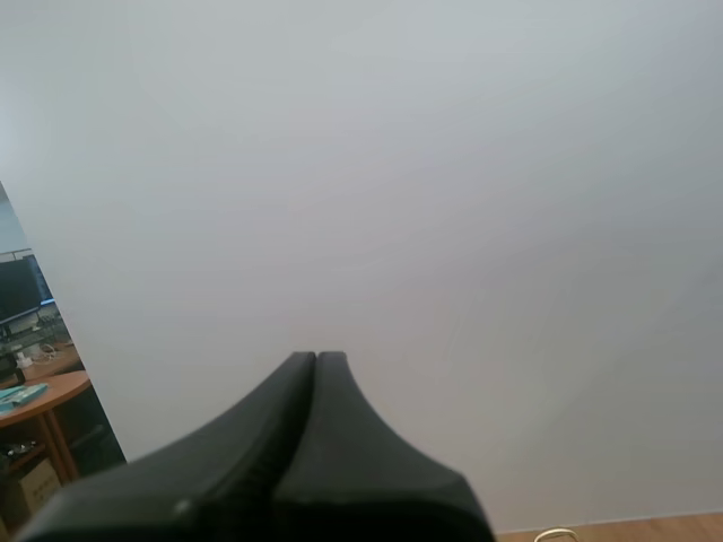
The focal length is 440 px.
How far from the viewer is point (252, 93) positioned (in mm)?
487

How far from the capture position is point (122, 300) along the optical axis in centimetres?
56.0

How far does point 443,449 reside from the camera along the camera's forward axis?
0.56 metres

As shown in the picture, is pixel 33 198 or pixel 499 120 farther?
pixel 33 198

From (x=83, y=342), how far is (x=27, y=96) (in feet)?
1.02

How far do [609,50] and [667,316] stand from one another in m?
0.30

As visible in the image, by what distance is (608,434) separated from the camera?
0.53 m

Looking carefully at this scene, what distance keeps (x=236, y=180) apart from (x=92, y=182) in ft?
0.60

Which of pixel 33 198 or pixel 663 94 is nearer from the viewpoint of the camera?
pixel 663 94

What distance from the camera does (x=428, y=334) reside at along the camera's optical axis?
52.8 centimetres

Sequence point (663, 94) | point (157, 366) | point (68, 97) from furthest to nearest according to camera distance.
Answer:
point (157, 366) → point (68, 97) → point (663, 94)

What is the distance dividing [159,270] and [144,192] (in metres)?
0.10

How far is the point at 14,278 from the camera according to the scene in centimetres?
248.2

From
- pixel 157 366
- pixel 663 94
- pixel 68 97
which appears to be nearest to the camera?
pixel 663 94

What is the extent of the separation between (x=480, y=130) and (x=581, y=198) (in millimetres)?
132

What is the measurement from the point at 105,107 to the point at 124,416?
0.41m

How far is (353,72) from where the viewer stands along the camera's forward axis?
472mm

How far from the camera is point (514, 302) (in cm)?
50.9

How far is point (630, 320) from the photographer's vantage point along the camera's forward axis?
0.50 meters

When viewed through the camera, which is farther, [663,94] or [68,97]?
[68,97]

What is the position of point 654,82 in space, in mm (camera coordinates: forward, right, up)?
(444, 291, 191)

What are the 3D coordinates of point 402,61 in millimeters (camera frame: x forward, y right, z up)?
(467, 35, 223)

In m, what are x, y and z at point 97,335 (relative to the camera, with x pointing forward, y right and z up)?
(0.577, -0.360, -0.088)
